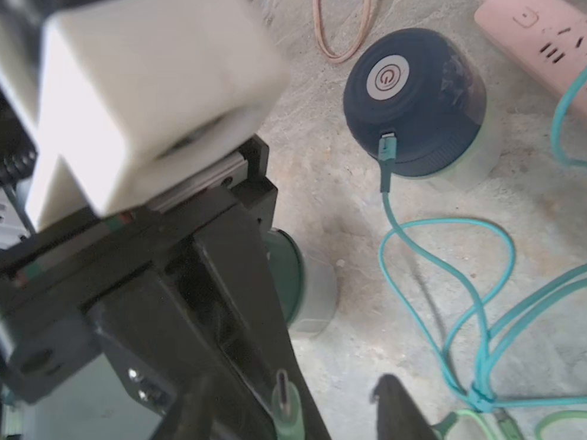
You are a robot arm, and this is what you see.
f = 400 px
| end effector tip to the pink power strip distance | 30.9 centimeters |
